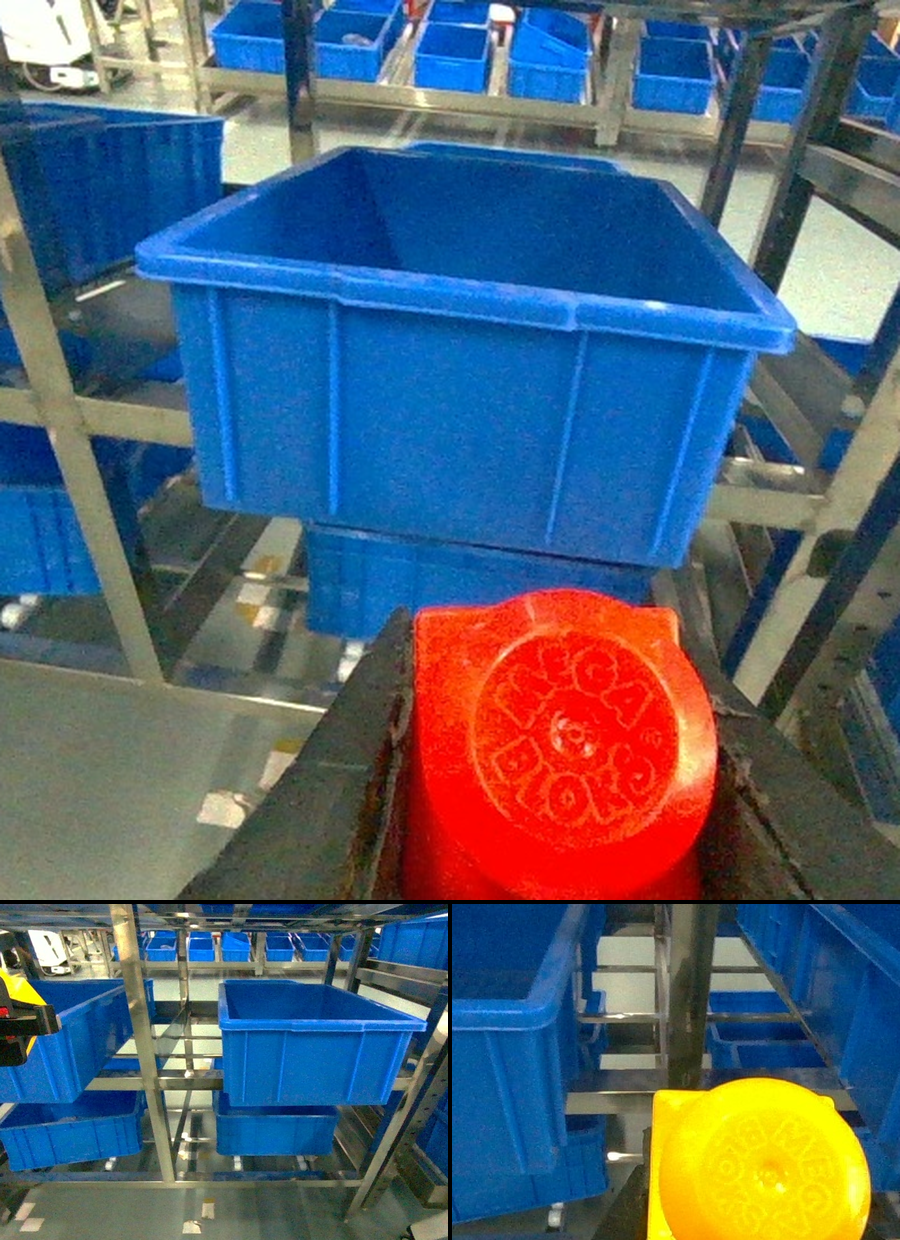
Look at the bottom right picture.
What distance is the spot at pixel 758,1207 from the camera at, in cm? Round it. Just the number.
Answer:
6
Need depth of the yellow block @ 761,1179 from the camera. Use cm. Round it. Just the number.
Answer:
7
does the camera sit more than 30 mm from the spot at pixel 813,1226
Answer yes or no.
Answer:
Yes
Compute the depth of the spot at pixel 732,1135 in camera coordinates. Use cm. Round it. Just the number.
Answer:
7
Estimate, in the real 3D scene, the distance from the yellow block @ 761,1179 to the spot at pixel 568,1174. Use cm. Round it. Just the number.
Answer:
83
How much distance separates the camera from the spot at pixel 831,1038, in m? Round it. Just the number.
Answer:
0.57
